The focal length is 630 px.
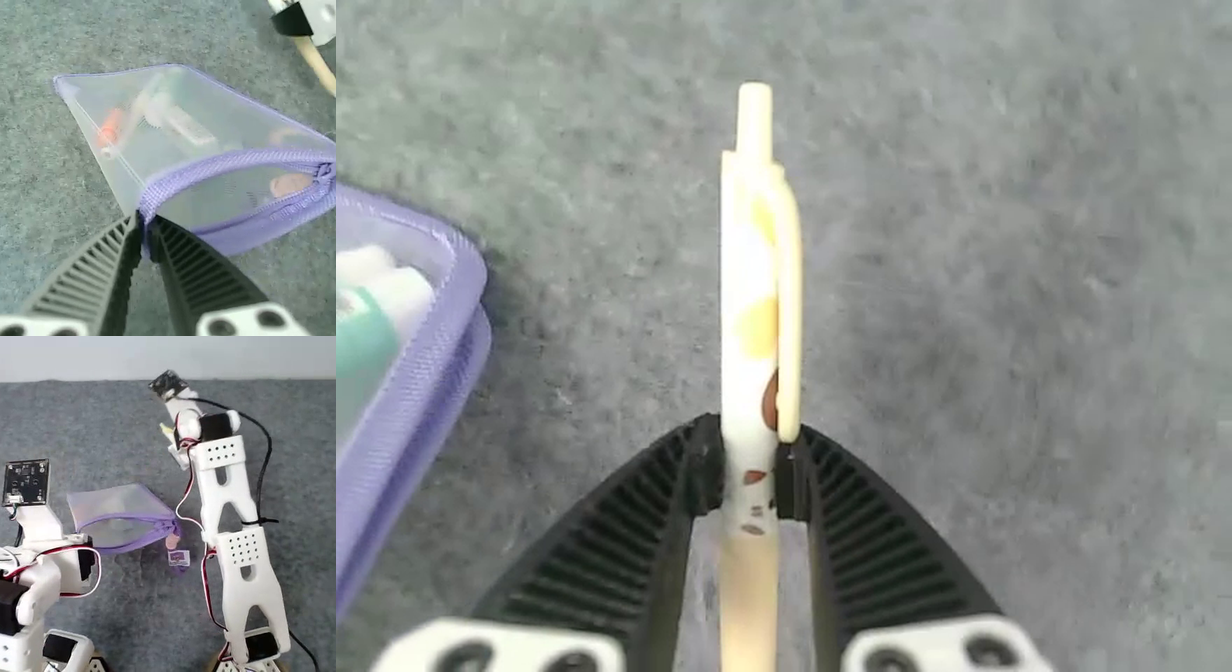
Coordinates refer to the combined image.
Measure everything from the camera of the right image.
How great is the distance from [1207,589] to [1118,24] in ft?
0.62

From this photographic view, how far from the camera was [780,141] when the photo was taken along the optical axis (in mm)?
185

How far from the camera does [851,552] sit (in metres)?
0.10

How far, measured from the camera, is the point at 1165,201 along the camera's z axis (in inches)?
7.94

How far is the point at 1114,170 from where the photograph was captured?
0.20 m

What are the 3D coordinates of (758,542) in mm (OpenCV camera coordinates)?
(-8, 42, 127)

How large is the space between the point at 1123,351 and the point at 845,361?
0.299ft

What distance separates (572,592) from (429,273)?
12.7 cm

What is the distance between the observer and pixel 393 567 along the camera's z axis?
0.18 meters

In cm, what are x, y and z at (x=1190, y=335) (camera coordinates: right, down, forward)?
(12.8, 0.0, 20.6)

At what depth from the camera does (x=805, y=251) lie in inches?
7.43

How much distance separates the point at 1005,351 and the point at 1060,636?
0.316 ft

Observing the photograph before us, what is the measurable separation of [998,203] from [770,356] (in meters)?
0.11

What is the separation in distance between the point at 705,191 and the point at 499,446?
94mm

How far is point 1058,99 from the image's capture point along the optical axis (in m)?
0.20

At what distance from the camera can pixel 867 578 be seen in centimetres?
8.9

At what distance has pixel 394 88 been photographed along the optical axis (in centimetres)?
17.1

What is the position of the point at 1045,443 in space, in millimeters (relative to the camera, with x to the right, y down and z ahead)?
(80, 34, 203)
